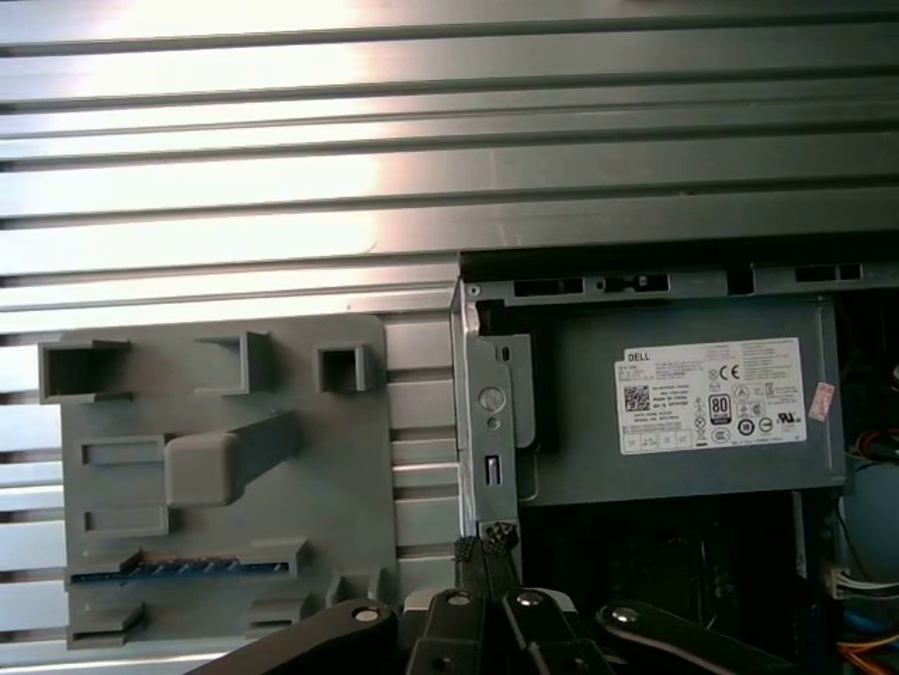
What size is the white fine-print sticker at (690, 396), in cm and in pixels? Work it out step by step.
Actual span: about 7.6 cm
Endpoints: (618, 402), (802, 389)
Apparent span = sqrt((802 - 618)^2 + (402 - 389)^2) = 184 px
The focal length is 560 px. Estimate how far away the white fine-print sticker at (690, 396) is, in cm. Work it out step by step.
Depth = focal length * actual span / apparent span = 560 * 7.6 / 184 = 23.1 cm
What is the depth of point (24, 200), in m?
0.381
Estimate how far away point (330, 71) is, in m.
0.387
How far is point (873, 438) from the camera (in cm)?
33.7
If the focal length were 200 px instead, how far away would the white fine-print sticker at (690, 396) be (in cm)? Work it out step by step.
Depth = focal length * actual span / apparent span = 200 * 7.6 / 184 = 8.3 cm
